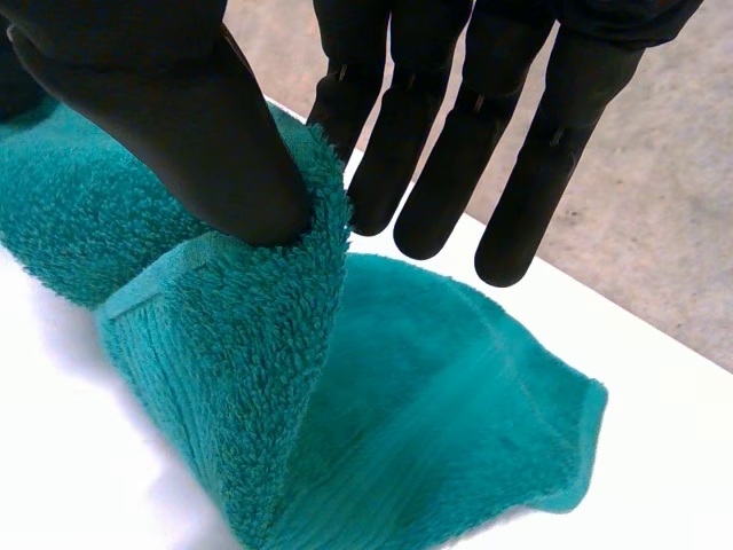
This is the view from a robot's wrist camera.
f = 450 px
- Which of pixel x=490, y=180 or pixel x=677, y=346 is the shorter distance from the camera?
a. pixel x=490, y=180
b. pixel x=677, y=346
- b.
- Which of pixel x=507, y=132 or pixel x=676, y=49 is the shorter distance from the camera?
a. pixel x=507, y=132
b. pixel x=676, y=49
- b.
- Which of pixel x=576, y=235 or pixel x=717, y=182 is the shorter distance from the camera?
a. pixel x=576, y=235
b. pixel x=717, y=182
- b.
